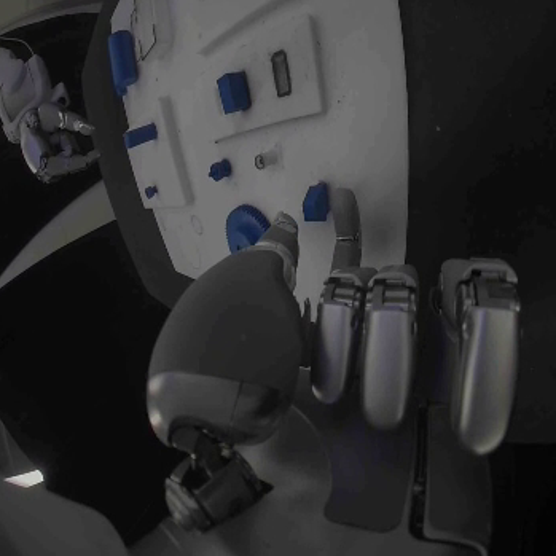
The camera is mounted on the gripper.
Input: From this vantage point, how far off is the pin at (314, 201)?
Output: Roughly 13.5 centimeters
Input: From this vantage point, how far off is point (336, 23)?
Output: Roughly 8.7 centimeters
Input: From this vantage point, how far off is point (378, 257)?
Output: Roughly 15.1 centimeters
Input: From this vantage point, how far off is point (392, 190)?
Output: Roughly 12.1 centimeters
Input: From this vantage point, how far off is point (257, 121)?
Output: Roughly 14.5 centimeters
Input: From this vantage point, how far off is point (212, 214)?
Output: Roughly 24.3 centimeters
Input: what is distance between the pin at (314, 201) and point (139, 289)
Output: Roughly 156.5 centimeters
